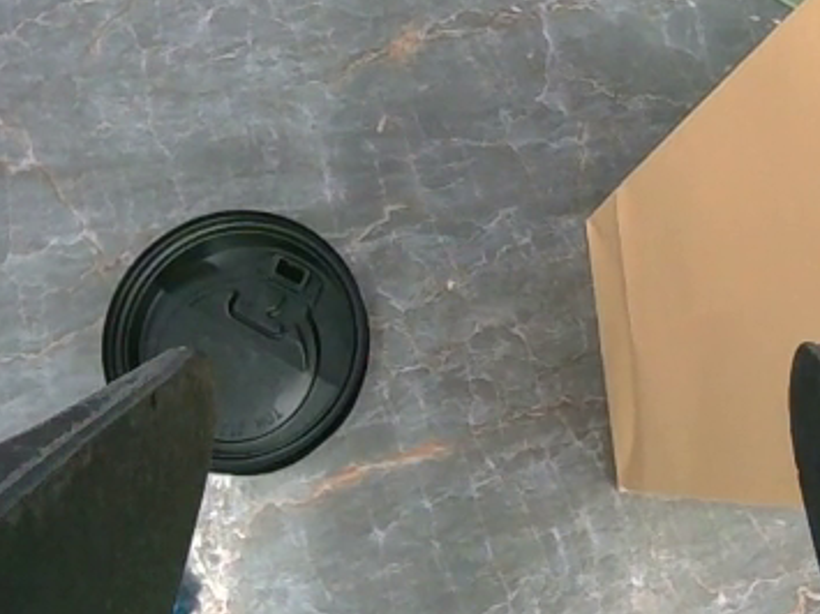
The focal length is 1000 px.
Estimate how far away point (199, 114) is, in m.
0.401
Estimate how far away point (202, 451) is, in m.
0.144
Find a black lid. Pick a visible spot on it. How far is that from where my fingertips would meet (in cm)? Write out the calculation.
Where the fingertips would meet: pixel (496, 372), depth ≈ 14.9 cm
Black lid: pixel (239, 289), depth ≈ 36.3 cm
Ahead = object depth - fingertip depth = 36.3 - 14.9 = 21.4 cm
Right of the fingertips ≈ -9.7 cm
Down from the fingertips ≈ -0.3 cm
Straight-line distance = sqrt(ahead^2 + right^2 + down^2) = sqrt(21.4^2 + (-9.7)^2 + (-0.3)^2) = 23.5 cm
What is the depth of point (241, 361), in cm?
35.7
